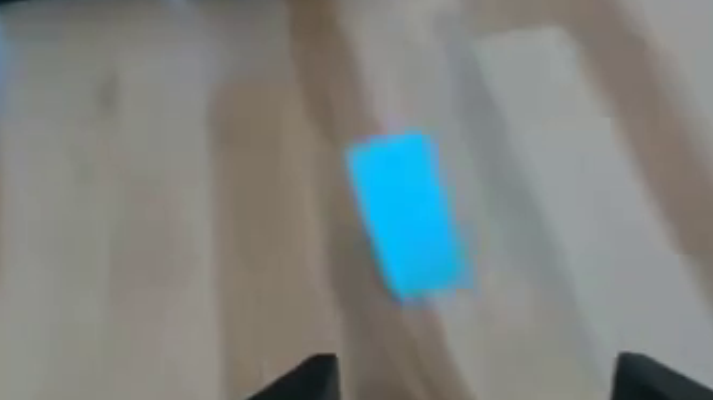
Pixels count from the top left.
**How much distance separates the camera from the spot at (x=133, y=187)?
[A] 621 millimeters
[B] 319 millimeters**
[B] 319 millimeters

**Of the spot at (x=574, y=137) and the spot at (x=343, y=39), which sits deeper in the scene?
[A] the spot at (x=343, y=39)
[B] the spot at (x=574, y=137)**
[A] the spot at (x=343, y=39)

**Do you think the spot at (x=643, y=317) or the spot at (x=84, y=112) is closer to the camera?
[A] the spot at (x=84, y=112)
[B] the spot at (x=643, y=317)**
[B] the spot at (x=643, y=317)

